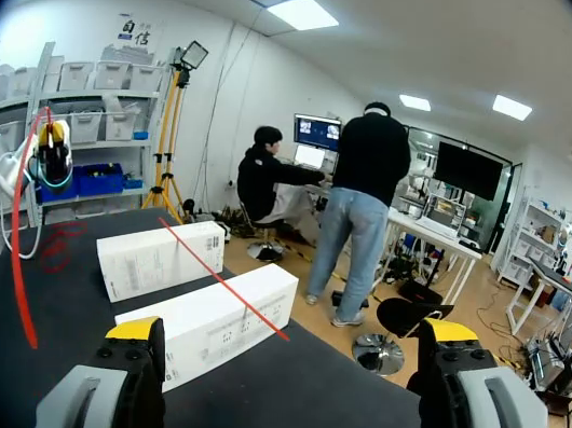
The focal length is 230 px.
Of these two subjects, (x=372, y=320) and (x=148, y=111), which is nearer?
(x=372, y=320)

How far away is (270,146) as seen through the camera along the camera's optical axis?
175.0cm

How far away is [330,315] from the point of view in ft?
5.070

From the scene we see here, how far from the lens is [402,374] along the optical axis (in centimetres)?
101.8

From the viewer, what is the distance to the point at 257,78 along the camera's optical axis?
2753 mm

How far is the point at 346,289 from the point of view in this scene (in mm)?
1393

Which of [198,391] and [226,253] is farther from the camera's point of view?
[226,253]

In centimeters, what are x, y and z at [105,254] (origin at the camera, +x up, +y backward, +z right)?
(-6.6, -29.5, -31.2)

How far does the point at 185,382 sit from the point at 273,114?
345.8 cm

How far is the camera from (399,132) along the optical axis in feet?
3.768

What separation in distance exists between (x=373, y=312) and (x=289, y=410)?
166.3cm

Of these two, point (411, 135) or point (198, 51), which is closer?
point (198, 51)

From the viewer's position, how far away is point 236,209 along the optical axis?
3.240m

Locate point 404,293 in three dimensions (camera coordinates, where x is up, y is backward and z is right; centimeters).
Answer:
(-76.7, -189.7, 114.6)

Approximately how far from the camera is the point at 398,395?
24.8 cm

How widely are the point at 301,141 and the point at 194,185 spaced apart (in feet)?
4.623

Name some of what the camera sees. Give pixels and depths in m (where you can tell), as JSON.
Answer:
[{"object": "tape", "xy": [225, 278]}, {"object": "boxes", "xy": [215, 320], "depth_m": 0.243}]

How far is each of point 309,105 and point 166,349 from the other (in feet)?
13.569
